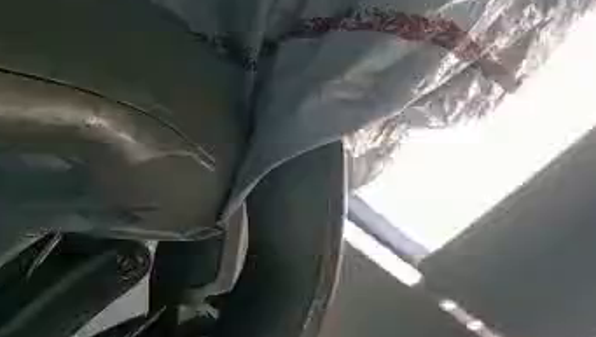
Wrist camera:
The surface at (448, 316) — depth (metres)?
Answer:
3.19 meters
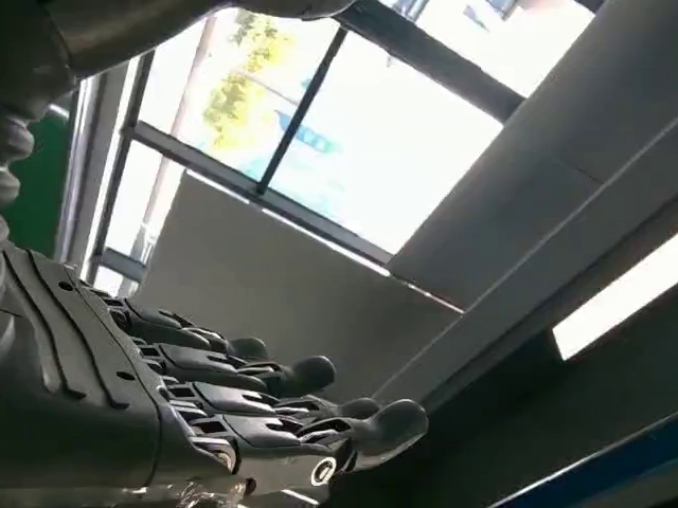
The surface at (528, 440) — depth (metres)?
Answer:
3.26 meters
